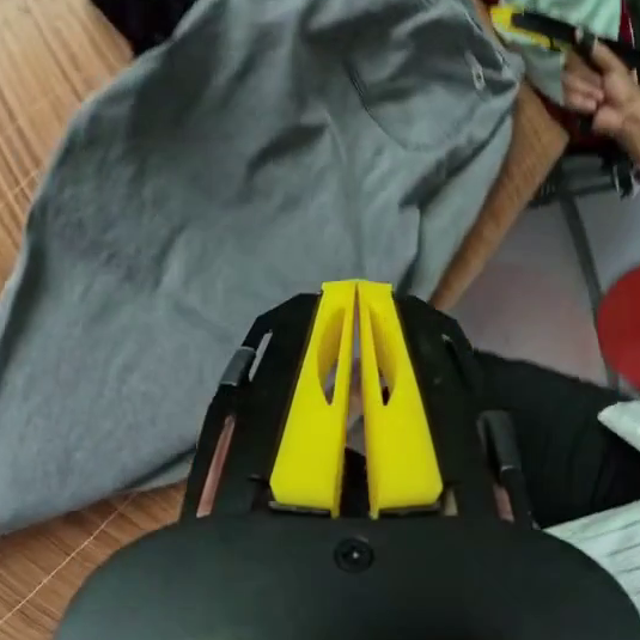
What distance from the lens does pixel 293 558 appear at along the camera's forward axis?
0.049m

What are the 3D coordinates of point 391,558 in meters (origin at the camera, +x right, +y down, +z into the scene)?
(0.011, 0.040, 0.048)

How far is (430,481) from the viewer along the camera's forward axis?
64mm

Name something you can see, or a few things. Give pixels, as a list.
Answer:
- gray pants [254,186]

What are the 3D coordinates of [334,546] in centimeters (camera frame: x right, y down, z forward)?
(0.2, 3.8, 5.0)

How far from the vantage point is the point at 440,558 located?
1.84 inches

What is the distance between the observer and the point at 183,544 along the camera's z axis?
5.1 centimetres

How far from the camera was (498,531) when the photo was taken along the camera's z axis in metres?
0.048

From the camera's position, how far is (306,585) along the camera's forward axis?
0.045m

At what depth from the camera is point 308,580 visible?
0.046 metres

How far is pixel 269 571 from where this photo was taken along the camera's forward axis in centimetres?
4.7
